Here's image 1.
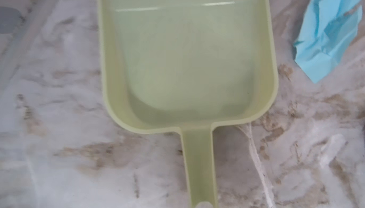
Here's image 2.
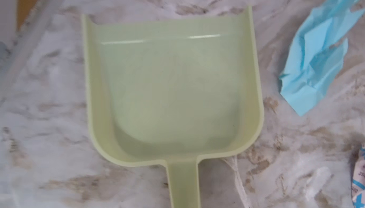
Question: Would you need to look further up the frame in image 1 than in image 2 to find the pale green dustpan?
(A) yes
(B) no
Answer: A

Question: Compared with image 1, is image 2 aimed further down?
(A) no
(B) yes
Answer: A

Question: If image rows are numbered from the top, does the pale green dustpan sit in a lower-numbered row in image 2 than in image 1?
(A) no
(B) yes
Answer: A

